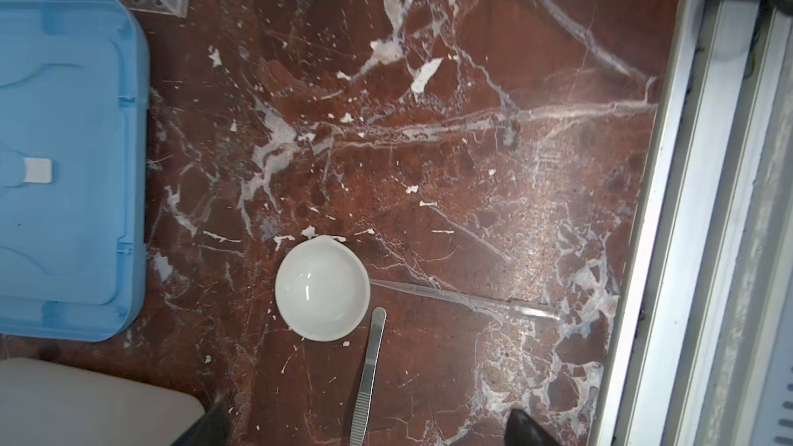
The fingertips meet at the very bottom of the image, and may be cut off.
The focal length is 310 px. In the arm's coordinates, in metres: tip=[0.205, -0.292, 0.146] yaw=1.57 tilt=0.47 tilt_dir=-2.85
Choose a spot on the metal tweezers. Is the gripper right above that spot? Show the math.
Metal tweezers: at (365, 395)
Going straight down, the gripper lands at: (389, 318)
Gap right in the image ≈ -0.018 m
Gap up in the image ≈ -0.056 m
Image right, in the arm's axes = (cos(yaw), sin(yaw)) = (cos(1.57), sin(1.57)) = (0.001, 1.000)
Image up, in the arm's axes = (-sin(yaw), cos(yaw)) = (-1.000, 0.001)
Move = gap right · image right + gap up · image up = -0.018 · (0.001, 1.000) + (-0.056) · (-1.000, 0.001) = (0.056, -0.018) m
Goal = tip + move = (0.205, -0.292) + (0.056, -0.018) = (0.261, -0.310) m
Length of the move = √(0.056² + (-0.018)²) = 0.059 m
Lined up (within 0.02 m)? 0.059 ≥ 0.02, so no
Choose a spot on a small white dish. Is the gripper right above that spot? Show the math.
Small white dish: at (322, 290)
Going straight down, the gripper lands at: (389, 318)
Gap right in the image ≈ -0.047 m
Gap up in the image ≈ 0.021 m
Image right, in the arm's axes = (cos(yaw), sin(yaw)) = (cos(1.57), sin(1.57)) = (0.001, 1.000)
Image up, in the arm's axes = (-sin(yaw), cos(yaw)) = (-1.000, 0.001)
Move = gap right · image right + gap up · image up = -0.047 · (0.001, 1.000) + 0.021 · (-1.000, 0.001) = (-0.021, -0.047) m
Goal = tip + move = (0.205, -0.292) + (-0.021, -0.047) = (0.184, -0.339) m
Length of the move = √((-0.021)² + (-0.047)²) = 0.051 m
Lined up (within 0.02 m)? 0.051 ≥ 0.02, so no
